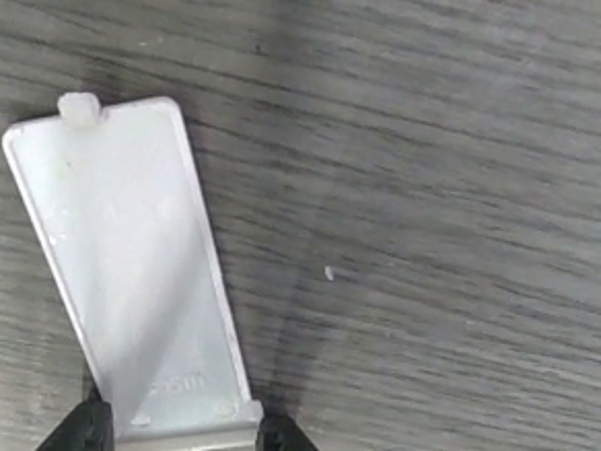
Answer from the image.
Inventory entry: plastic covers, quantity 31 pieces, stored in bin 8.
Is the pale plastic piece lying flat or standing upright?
Lying flat
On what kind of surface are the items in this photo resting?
They are resting on a grey surface with a wood-grain pattern.
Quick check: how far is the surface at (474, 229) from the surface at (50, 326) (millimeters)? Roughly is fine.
around 65 millimeters
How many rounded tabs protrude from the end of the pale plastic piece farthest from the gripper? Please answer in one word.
One
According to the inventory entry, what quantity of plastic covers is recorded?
The recorded quantity is 31 pieces.
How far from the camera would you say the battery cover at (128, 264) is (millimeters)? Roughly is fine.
around 127 millimeters
